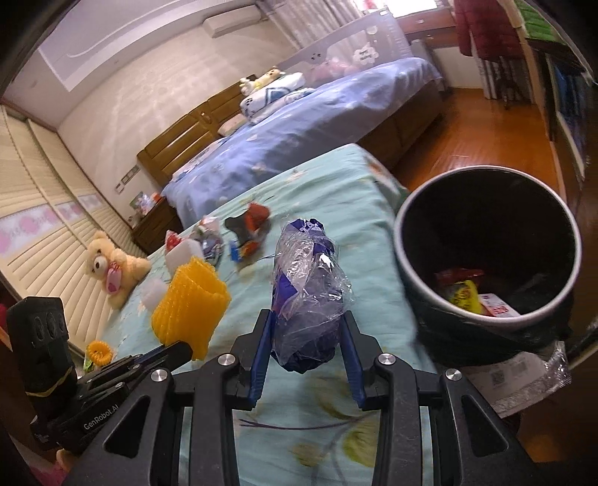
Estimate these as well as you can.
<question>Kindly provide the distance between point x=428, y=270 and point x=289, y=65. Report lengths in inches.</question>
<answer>approx. 98.0 in</answer>
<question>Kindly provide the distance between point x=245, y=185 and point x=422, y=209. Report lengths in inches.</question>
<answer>approx. 19.0 in</answer>
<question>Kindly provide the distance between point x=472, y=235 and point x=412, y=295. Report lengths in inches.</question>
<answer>approx. 6.5 in</answer>
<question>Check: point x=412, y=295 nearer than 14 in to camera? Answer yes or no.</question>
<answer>yes</answer>
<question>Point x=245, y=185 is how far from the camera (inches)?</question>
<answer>approx. 23.2 in</answer>
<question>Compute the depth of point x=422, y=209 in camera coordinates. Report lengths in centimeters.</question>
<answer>approx. 22.7 cm</answer>
